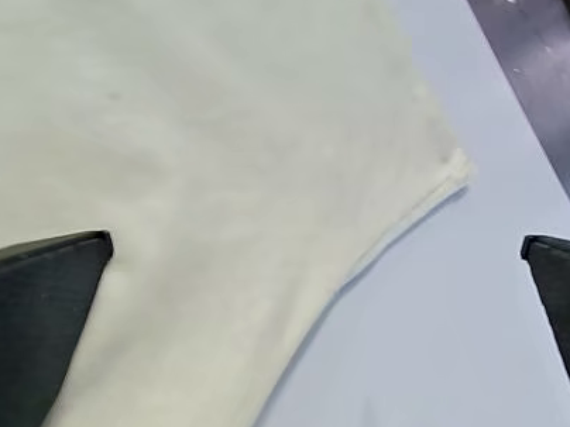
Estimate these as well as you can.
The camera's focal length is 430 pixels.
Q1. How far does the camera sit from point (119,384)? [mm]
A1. roughly 87 millimetres

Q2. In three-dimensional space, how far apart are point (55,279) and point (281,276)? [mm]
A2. roughly 61 millimetres

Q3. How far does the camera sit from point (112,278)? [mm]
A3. roughly 95 millimetres

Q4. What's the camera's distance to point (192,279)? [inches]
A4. roughly 4.1 inches

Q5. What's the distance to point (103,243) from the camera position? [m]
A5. roughly 0.095 metres

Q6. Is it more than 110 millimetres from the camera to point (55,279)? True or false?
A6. false

